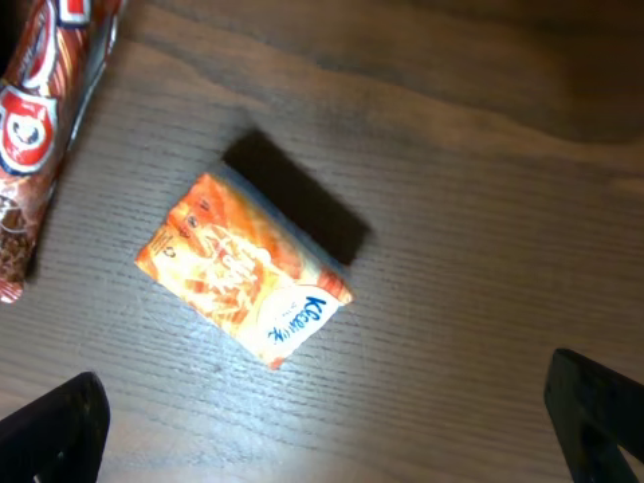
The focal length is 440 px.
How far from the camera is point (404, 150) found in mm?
174

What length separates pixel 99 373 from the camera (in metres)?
0.22

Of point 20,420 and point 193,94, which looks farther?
point 193,94

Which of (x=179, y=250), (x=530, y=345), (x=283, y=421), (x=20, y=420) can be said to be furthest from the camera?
(x=283, y=421)

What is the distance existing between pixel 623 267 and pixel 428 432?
11.9cm

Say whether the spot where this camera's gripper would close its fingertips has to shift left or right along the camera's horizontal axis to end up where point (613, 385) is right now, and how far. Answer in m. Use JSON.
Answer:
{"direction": "right", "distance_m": 0.053}

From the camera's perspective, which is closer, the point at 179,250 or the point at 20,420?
the point at 20,420

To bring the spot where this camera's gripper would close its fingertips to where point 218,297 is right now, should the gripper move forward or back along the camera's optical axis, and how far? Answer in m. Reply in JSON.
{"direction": "forward", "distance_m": 0.074}

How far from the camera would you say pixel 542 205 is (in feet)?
0.58

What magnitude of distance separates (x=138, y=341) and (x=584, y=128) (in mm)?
217

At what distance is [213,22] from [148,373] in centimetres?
16.8

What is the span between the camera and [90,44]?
0.15 meters

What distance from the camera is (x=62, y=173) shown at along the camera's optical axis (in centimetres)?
18.6

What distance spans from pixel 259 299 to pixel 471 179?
97 millimetres

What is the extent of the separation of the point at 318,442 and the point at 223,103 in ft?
0.57

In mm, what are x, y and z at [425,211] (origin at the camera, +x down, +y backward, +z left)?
(-13, -182, -43)

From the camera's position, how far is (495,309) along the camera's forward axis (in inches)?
7.68

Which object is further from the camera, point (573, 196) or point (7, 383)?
point (7, 383)

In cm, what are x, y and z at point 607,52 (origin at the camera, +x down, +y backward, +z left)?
(-6.8, -15.7, -10.3)

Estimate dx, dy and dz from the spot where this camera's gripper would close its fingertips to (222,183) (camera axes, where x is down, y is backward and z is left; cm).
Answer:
(-5.5, -6.0, 3.4)

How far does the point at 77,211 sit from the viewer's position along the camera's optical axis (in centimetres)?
19.2

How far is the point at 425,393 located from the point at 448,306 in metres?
0.05

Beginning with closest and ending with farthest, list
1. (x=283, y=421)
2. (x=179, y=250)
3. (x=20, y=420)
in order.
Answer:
(x=20, y=420)
(x=179, y=250)
(x=283, y=421)

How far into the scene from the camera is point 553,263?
186mm

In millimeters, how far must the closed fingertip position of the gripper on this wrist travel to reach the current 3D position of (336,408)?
135

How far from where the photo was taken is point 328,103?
0.17 meters

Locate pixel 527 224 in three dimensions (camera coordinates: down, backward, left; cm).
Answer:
(-0.7, -18.1, -8.5)
